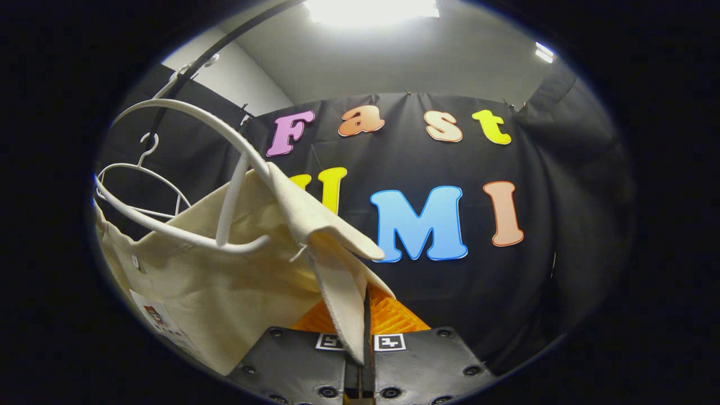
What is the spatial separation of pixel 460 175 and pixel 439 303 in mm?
544

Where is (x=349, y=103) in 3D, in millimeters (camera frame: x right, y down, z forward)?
(-71, -659, 858)

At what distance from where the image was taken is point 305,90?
1958 mm

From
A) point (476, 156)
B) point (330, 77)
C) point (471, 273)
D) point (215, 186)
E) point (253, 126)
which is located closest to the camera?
point (471, 273)

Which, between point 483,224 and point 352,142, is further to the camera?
point 352,142

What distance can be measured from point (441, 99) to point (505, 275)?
1029mm

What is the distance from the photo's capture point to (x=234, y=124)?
89.1cm

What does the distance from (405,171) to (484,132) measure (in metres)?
0.501

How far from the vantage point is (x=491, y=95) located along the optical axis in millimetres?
1561

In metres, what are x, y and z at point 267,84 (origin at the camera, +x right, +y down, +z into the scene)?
(-1.254, -1.845, 1.605)

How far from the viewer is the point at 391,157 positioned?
0.694 metres

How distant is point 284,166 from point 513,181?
1058mm

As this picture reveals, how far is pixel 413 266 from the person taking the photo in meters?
0.559

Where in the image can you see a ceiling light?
(370, 9)

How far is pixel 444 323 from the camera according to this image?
465mm

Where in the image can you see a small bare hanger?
(140, 185)

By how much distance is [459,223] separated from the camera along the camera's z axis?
56.8cm

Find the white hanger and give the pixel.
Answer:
(233,201)

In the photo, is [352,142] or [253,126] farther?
[253,126]

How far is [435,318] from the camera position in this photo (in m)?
0.480
